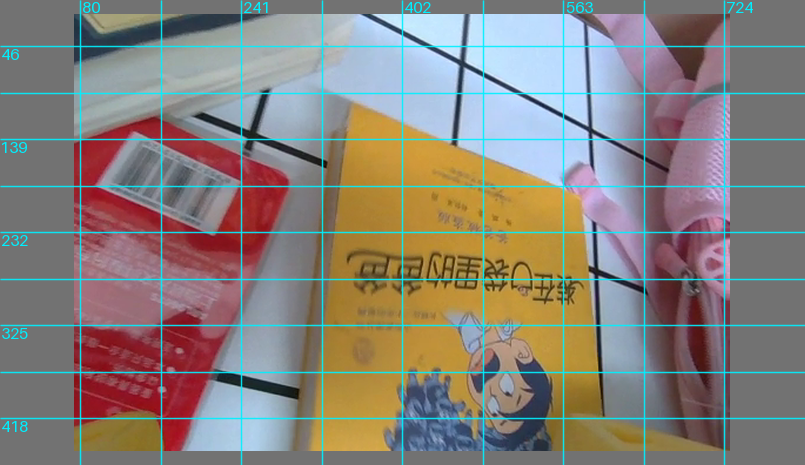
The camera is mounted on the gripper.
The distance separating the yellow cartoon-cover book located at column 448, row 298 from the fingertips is 10.9 cm.
